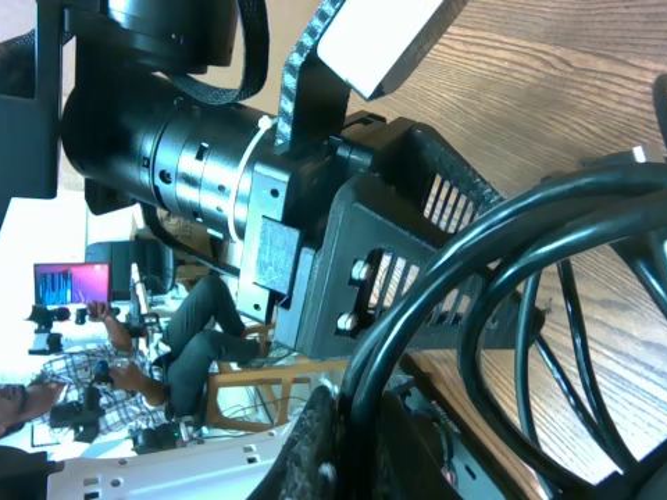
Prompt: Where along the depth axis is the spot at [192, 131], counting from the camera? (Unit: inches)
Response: 7.1

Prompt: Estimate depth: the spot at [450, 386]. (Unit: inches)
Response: 19.0

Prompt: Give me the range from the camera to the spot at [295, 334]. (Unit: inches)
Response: 6.1

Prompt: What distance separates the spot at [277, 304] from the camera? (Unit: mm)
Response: 160

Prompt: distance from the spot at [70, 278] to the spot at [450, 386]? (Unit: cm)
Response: 266.9

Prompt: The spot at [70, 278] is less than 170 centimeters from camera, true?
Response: No.

